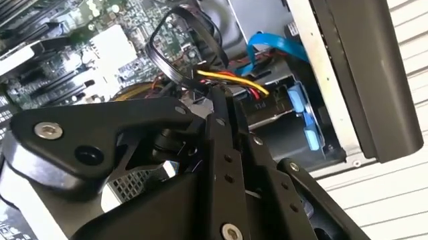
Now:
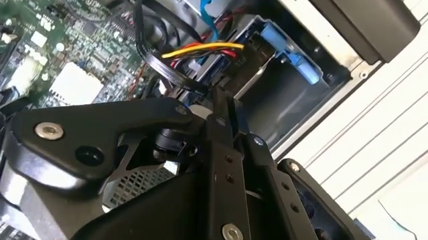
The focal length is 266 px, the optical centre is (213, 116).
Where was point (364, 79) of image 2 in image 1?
[355, 166]
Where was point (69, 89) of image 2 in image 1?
[107, 47]
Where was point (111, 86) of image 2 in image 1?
[143, 60]
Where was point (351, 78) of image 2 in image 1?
[345, 161]
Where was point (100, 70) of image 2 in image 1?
[140, 43]
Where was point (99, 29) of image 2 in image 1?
[155, 8]
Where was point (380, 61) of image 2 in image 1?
[375, 159]
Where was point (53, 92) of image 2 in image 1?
[92, 43]
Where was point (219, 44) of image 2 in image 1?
[249, 82]
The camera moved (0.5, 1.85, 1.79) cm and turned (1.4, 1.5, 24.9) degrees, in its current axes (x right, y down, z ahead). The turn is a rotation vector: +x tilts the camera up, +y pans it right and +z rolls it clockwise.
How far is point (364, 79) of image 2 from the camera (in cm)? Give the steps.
In image 1: (355, 166)
Lens distortion: small
Without the rotation = (355, 166) rotated by (-1.4, -1.5, -24.9) degrees = (356, 109)
Shift in y = 109 - 79 = 30 px
Pixels from centre = 109 - 116 = -7 px
Depth = (focal length × move down - pixels from centre × move ahead) / shift = (266 × 1.85 - (-7) × 1.79) / 30 = (492.1 - (-12.53)) / 30 = 504.63 / 30 = 16.8 cm
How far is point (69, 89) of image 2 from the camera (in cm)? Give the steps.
In image 1: (107, 47)
Lens distortion: small
Without the rotation = (107, 47) rotated by (-1.4, -1.5, -24.9) degrees = (81, 106)
Shift in y = 106 - 89 = 17 px
Pixels from centre = 106 - 116 = -10 px
Depth = (focal length × move down - pixels from centre × move ahead) / shift = (266 × 1.85 - (-10) × 1.79) / 17 = (492.1 - (-17.9)) / 17 = 510 / 17 = 30.0 cm
